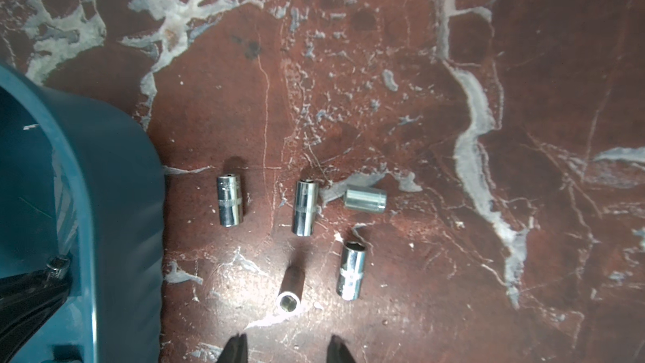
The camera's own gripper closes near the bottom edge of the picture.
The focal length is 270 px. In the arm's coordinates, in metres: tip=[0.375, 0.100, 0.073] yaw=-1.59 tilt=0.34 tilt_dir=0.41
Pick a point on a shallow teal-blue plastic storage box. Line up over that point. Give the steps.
Shallow teal-blue plastic storage box: pixel (34, 168)
Where the gripper would land: (297, 290)
Gap right in the image ≈ -0.165 m
Gap up in the image ≈ 0.053 m
Image right, in the arm's axes = (cos(yaw), sin(yaw)) = (cos(-1.59), sin(-1.59)) = (-0.019, -1.000)
Image up, in the arm's axes = (-sin(yaw), cos(yaw)) = (1.000, -0.019)
Move = gap right × image right + gap up × image up = -0.165 × (-0.019, -1.000) + 0.053 × (1.000, -0.019) = (0.056, 0.164) m
Goal = tip + move = (0.375, 0.100) + (0.056, 0.164) = (0.431, 0.264) m
Distance to move = √(0.056² + 0.164²) = 0.173 m
Already lined up (within 0.02 m)? 0.173 ≥ 0.02, so no
